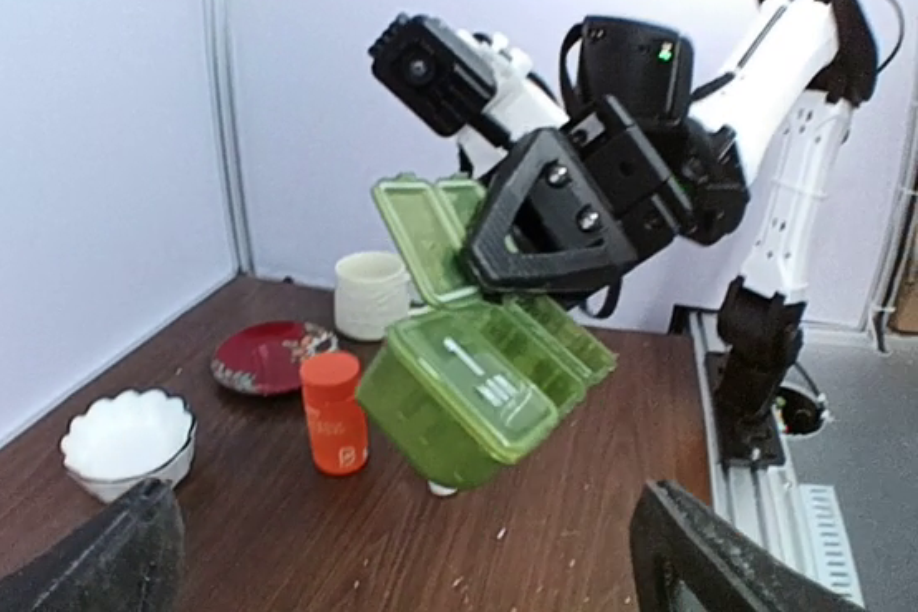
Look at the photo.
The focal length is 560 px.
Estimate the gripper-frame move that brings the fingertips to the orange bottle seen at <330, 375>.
left by 6.5cm / down by 21.1cm / forward by 30.1cm
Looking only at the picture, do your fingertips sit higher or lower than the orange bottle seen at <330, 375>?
lower
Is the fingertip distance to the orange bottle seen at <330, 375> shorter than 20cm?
no
